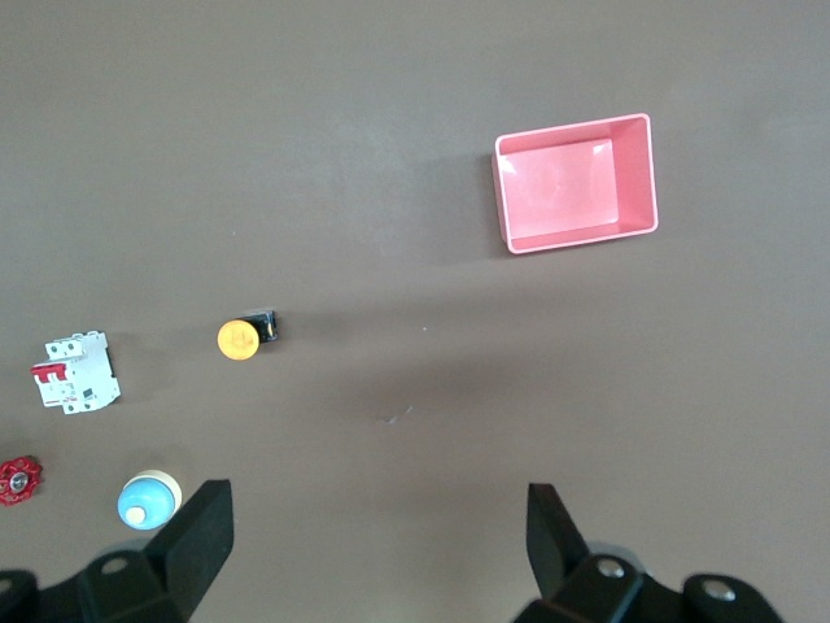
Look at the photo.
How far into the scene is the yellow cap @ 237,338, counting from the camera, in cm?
roughly 47.4cm
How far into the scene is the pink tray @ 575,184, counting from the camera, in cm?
roughly 53.1cm
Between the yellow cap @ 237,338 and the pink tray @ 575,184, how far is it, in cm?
roughly 37.7cm
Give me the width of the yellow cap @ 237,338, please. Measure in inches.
roughly 1.5in
